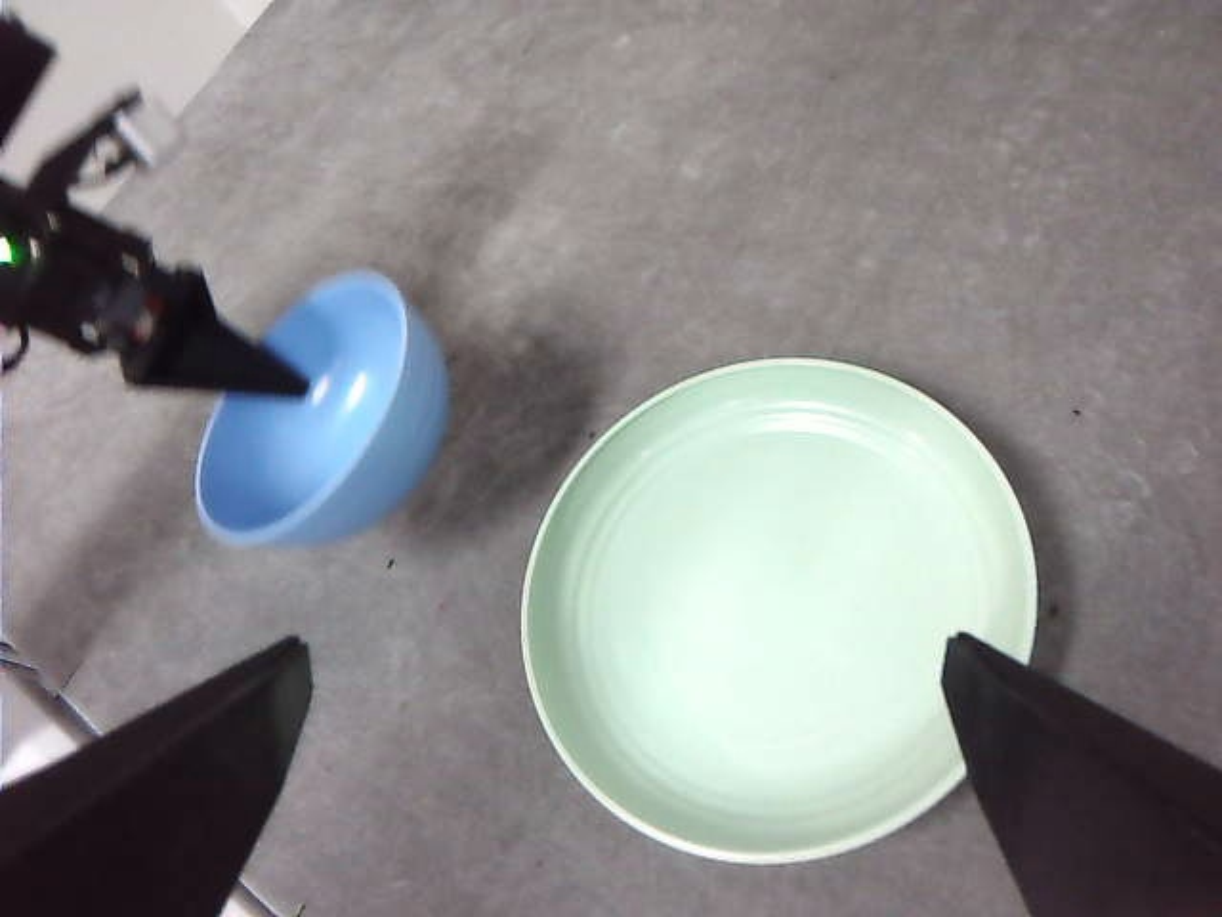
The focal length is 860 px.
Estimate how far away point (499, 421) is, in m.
0.449
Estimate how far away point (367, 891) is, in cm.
36.2
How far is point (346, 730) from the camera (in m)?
0.401
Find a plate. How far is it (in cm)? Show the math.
Pixel: (779, 602)
Edge pixels: (648, 836), (900, 382)
Apparent size = √((900 - 648)² + (836 - 382)²) = 519 px
Physical size ≈ 19.7 cm
Depth = focal length · physical size / apparent size = 860 · 19.7 / 519 = 32.6 cm
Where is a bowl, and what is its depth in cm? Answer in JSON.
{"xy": [327, 409], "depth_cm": 44.7}
